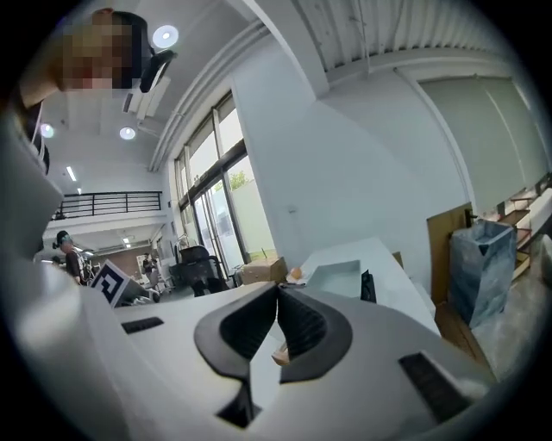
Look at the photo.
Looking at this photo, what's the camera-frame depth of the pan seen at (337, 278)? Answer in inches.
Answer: That's 15.7 in.
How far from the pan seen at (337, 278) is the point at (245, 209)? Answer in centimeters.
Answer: Somewhere around 211.6 cm.
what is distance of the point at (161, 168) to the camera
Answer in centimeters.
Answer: Looks like 434.0 cm.
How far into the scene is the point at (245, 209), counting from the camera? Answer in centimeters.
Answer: 233.4 cm, roughly.
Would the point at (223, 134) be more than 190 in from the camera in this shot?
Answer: No.
